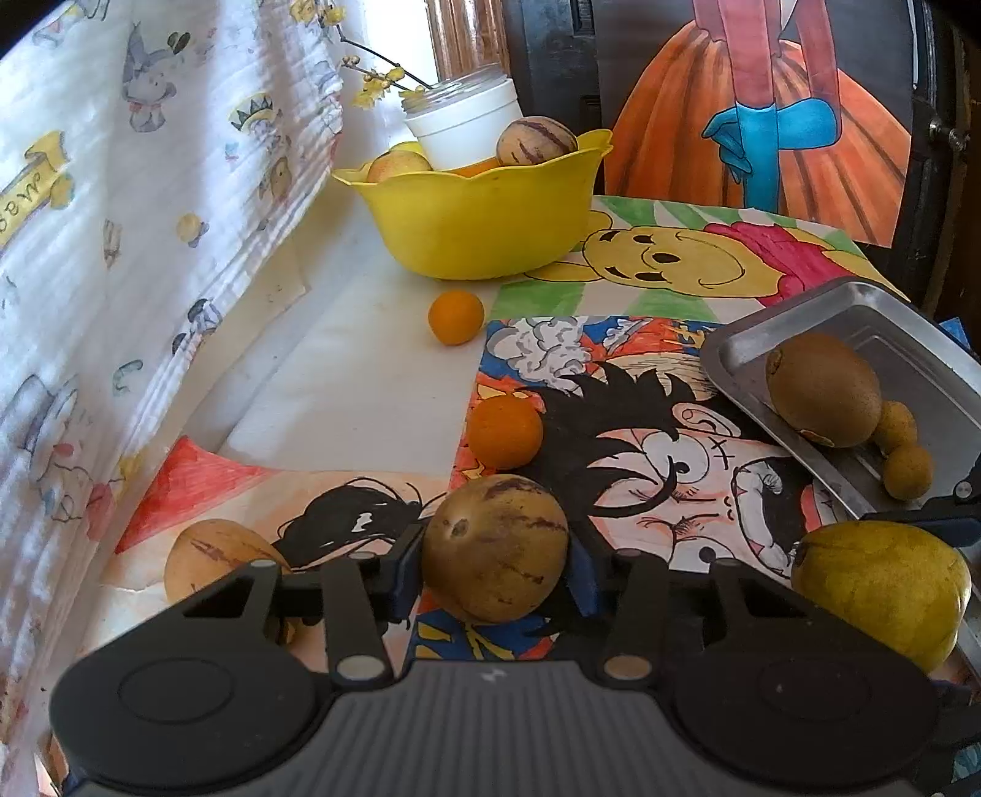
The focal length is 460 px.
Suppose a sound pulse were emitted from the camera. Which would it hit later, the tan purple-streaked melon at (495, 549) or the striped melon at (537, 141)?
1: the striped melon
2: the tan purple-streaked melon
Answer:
1
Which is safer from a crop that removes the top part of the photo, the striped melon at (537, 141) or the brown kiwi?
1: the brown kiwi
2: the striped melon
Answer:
1
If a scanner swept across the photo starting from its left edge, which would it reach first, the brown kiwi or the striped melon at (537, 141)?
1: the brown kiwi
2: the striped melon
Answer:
2
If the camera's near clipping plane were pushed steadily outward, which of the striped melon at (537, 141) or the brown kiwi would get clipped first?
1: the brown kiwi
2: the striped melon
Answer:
1
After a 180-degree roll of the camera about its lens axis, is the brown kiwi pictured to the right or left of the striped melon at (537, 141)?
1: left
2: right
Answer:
1
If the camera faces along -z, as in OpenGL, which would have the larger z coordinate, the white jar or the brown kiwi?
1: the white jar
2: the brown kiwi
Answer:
2
